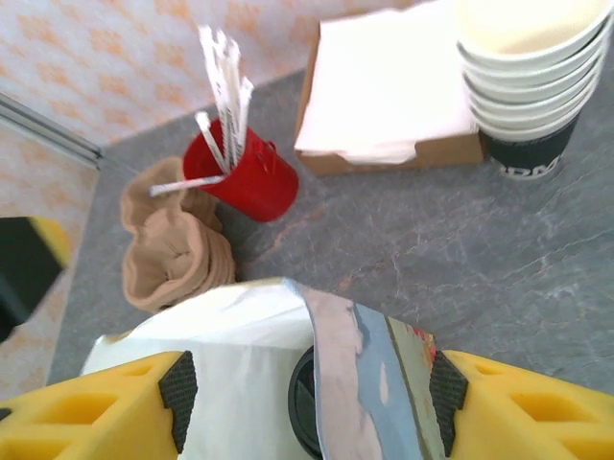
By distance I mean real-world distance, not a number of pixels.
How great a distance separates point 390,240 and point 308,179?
147mm

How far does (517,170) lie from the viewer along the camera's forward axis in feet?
1.138

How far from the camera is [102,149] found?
0.830 metres

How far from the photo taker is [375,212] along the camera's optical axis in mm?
436

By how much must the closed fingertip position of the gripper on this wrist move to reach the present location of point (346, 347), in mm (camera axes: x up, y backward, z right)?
(-19, -76, 16)

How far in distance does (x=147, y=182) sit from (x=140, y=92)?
25.2cm

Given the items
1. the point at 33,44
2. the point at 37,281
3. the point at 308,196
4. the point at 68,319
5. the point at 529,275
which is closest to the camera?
the point at 37,281

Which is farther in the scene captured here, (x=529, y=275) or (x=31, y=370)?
(x=31, y=370)

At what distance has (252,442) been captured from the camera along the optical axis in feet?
0.888

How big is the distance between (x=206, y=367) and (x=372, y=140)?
28.7 centimetres

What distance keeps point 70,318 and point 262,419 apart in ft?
1.729

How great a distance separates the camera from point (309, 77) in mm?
487

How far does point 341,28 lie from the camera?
0.491 meters

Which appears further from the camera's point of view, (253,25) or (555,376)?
(253,25)

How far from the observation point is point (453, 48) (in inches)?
16.02

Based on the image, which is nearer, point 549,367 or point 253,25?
point 549,367

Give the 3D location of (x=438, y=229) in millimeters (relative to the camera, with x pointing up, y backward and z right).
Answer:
(-3, -393, 134)

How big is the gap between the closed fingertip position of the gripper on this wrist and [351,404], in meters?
0.071

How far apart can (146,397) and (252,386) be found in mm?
236

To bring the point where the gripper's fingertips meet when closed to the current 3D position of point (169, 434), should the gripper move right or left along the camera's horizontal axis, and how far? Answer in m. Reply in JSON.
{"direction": "left", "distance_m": 0.031}

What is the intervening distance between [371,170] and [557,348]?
0.256 metres

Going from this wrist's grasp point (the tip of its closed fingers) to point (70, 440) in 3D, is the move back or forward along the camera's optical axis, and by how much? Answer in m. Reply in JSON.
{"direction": "back", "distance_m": 0.037}

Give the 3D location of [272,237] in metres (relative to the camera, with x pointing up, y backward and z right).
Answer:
(-0.014, -0.494, -0.050)

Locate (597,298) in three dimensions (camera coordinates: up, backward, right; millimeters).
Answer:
(-60, -310, 239)

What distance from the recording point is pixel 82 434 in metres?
0.057

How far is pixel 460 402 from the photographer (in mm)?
76

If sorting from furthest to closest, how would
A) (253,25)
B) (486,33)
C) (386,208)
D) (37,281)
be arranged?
(253,25) → (386,208) → (486,33) → (37,281)
